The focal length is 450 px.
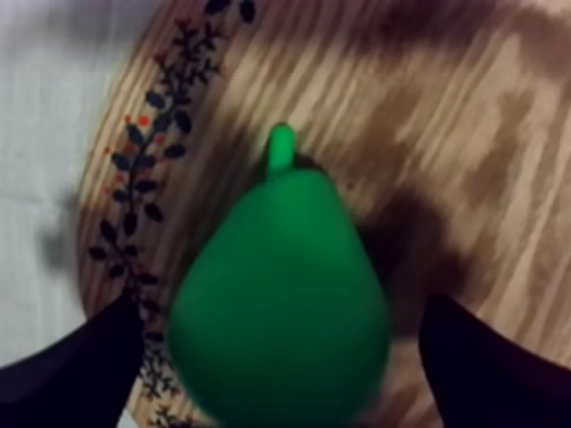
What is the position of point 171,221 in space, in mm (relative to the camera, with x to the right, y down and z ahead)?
(-39, 3, 150)

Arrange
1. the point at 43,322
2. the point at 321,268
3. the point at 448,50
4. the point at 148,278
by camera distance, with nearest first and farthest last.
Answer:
the point at 321,268 → the point at 448,50 → the point at 148,278 → the point at 43,322

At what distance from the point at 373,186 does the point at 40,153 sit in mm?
127

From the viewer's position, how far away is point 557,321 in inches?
6.11

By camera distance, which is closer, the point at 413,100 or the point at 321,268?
the point at 321,268

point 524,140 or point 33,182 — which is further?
point 33,182

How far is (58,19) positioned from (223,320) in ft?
0.412

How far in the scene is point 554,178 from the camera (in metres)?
0.140

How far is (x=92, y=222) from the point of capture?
0.149 meters

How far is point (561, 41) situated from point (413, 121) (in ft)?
0.210

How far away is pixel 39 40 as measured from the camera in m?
0.142

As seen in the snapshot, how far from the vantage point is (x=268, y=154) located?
143 millimetres

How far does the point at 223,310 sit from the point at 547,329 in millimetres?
135

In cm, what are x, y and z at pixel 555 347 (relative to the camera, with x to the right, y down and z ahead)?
(11.6, 5.8, 15.9)

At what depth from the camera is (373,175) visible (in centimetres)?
14.6

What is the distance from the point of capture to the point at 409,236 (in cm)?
15.1

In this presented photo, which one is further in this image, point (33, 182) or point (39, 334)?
point (39, 334)

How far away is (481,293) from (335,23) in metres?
0.111

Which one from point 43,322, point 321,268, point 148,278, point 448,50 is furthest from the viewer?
point 43,322

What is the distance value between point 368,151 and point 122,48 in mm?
93

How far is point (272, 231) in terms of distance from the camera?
0.373ft

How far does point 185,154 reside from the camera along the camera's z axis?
143 mm

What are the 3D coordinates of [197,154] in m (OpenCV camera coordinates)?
(-0.029, -0.020, 0.143)
